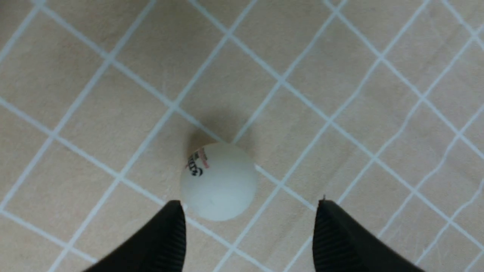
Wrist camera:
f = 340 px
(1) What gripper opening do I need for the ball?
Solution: 3.7 cm
